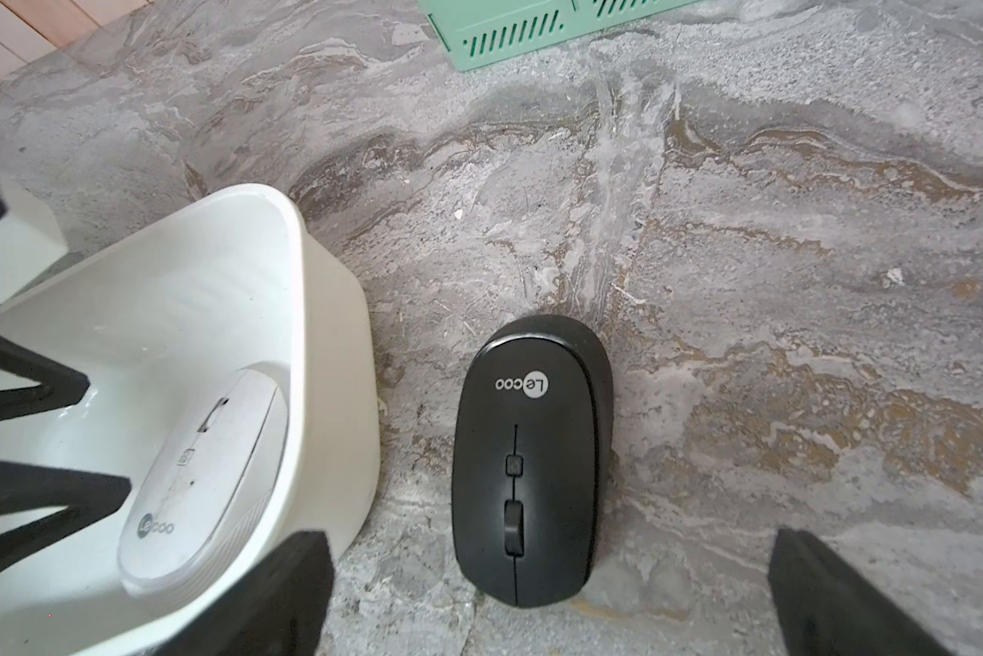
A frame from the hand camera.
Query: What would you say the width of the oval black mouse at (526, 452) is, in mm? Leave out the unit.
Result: 58
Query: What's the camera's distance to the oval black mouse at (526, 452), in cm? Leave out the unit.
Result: 17.4
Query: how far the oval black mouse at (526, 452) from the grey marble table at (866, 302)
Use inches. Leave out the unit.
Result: 5.5
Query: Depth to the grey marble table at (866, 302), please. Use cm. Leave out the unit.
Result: 18.5
